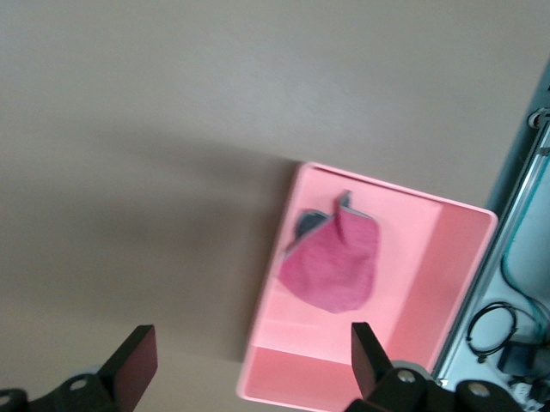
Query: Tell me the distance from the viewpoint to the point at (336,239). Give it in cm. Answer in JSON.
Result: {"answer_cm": 47.5}
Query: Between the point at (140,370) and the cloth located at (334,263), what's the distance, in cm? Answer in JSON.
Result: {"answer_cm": 35.9}
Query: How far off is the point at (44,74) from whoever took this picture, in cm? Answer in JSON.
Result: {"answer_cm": 42.1}
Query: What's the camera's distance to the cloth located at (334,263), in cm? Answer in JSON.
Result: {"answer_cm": 46.5}
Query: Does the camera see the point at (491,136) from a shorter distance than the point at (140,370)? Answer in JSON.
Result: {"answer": false}
